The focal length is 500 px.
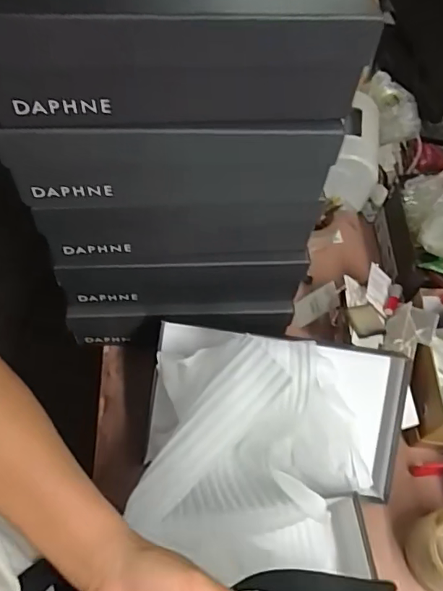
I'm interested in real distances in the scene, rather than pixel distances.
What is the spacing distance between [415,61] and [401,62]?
0.03 meters

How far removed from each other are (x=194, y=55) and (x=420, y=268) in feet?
1.52

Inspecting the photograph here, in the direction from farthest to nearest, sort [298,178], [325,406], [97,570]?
[325,406], [298,178], [97,570]

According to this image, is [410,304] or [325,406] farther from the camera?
[410,304]

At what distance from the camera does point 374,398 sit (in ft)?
2.03

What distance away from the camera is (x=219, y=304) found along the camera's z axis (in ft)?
2.18

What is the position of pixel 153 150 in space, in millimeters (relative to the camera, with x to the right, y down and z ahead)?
(-60, -129, 435)

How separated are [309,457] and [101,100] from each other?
433 millimetres

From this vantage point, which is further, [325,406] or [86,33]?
[325,406]

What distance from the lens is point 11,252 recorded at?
1.69 m

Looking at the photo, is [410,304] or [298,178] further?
[410,304]

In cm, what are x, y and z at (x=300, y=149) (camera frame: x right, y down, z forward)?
(7.3, -13.4, 44.8)

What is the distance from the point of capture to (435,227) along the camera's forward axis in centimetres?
74.1

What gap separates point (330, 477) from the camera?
1.832 feet

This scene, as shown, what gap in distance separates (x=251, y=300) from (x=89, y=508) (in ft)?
1.12

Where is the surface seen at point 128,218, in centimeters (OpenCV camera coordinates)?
(-9.6, -8.1, 51.9)

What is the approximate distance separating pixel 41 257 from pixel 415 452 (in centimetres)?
140.6

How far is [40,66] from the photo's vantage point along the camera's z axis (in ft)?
1.15

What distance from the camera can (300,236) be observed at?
1.958 ft

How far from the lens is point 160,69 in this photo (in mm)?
370

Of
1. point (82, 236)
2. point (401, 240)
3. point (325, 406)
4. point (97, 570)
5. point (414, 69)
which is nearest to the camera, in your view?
point (97, 570)

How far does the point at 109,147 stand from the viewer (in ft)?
1.40

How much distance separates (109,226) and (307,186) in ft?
0.69
